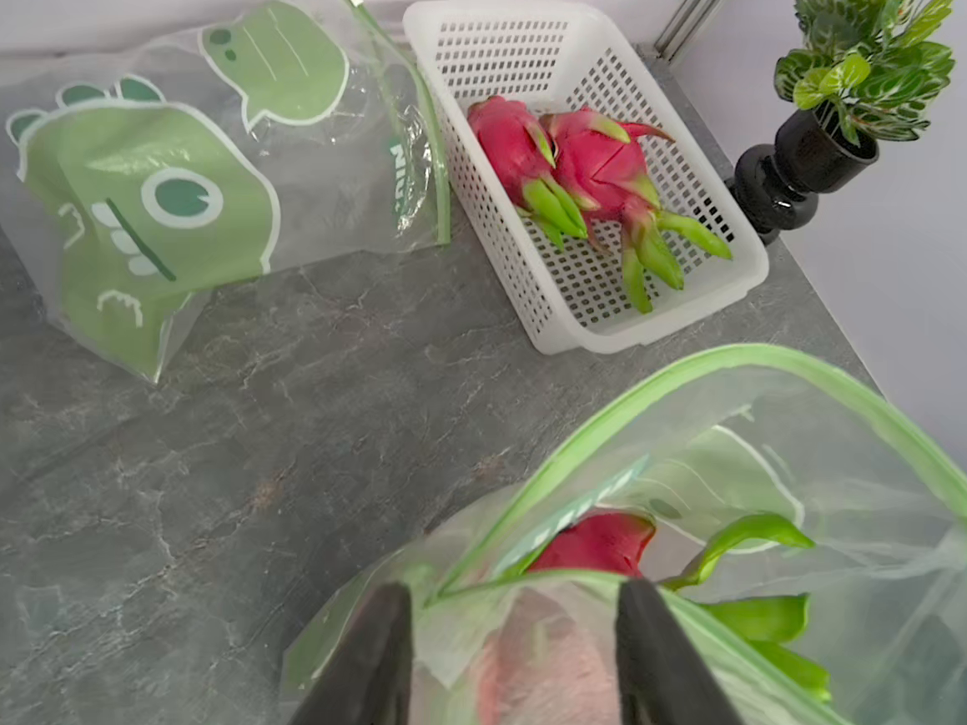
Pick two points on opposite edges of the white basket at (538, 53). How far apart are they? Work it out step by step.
True span ≈ 35.6 cm
Opposite edges: (496, 1), (668, 333)
Span in the image = √((668 − 496)² + (333 − 1)²) = 374 px
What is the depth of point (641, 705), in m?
0.077
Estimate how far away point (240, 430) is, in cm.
39.5
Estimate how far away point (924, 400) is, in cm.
69.4
